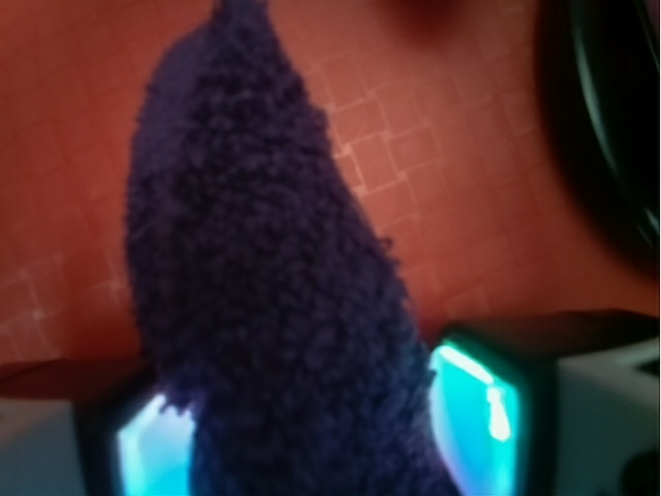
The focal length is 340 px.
Estimate the distance between the camera and point (x=461, y=234). Give it in centimeters. Tell me briefly.
Around 6.5 centimetres.
Estimate the distance between the camera and point (x=598, y=191). Give it in centimeters. Tell me briefly.
Around 6.6 centimetres.
Estimate the distance between the camera and point (x=337, y=88). Give it in centimeters. Tell me briefly.
Around 6.2 centimetres.
Estimate the distance between the camera and point (x=386, y=220). Give it in centimeters. Tell me briefly.
Around 6.3 centimetres.
Estimate the distance between the camera and point (x=500, y=39). Give it in centimeters. Tell me briefly.
Around 6.7 centimetres.
Estimate the distance between the camera and point (x=577, y=147). Give it in centimeters. Tell me briefly.
Around 6.5 centimetres.
camera to point (x=551, y=88) distance pls
Give it in centimeters. Tell me briefly.
6.7 centimetres or so.
